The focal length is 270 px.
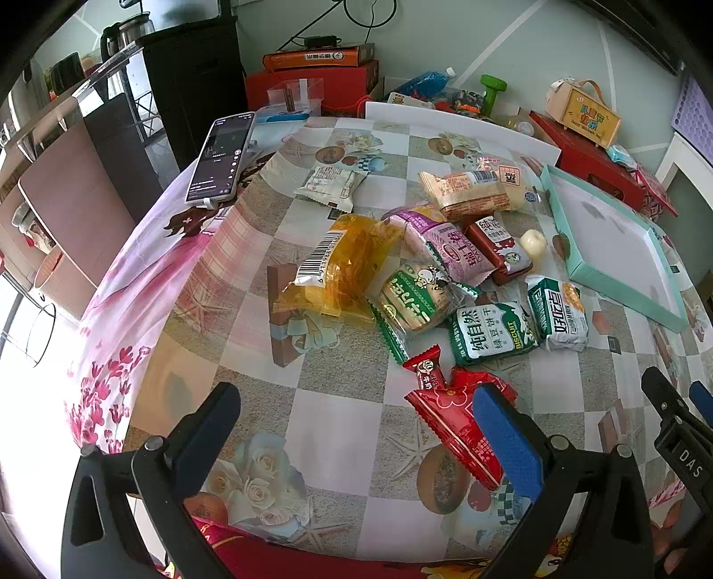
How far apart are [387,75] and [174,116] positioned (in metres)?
0.567

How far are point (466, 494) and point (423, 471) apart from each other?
0.037 m

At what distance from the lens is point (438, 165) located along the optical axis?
337 mm

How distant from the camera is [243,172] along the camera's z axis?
32.8 cm

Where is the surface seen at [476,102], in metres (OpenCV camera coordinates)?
(0.315, -0.532, 0.512)

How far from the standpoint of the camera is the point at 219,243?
20.2 centimetres

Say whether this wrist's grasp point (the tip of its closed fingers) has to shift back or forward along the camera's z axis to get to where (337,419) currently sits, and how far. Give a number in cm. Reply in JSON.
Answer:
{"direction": "forward", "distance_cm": 4.4}

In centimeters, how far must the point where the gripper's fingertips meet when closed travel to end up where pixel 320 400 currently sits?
6.4

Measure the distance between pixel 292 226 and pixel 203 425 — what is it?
0.737ft

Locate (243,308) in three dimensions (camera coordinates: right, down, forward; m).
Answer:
(-0.089, 0.002, 0.207)

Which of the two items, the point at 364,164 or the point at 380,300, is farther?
the point at 364,164

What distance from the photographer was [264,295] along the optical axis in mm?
220

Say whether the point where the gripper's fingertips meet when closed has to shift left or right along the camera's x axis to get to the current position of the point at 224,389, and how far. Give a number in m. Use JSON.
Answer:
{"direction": "left", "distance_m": 0.049}

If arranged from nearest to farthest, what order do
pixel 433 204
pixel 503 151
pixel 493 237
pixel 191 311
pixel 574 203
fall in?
pixel 191 311, pixel 493 237, pixel 433 204, pixel 574 203, pixel 503 151

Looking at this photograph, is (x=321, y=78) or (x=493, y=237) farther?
(x=321, y=78)

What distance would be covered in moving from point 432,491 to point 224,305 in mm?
205

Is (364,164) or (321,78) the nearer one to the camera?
(364,164)

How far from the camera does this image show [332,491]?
0.148m

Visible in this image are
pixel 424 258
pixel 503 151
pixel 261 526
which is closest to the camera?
pixel 261 526

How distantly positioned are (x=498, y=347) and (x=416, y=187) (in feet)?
0.715

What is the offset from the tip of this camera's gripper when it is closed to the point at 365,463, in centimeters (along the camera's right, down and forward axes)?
(0.7, 6.8, 2.8)

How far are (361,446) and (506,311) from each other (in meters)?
0.147

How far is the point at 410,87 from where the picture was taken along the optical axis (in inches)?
20.72

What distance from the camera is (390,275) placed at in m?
0.217

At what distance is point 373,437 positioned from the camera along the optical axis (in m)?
0.168

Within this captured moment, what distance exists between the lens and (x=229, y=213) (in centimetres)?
21.6

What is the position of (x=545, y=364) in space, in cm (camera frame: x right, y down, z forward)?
(16.5, 5.0, 19.1)
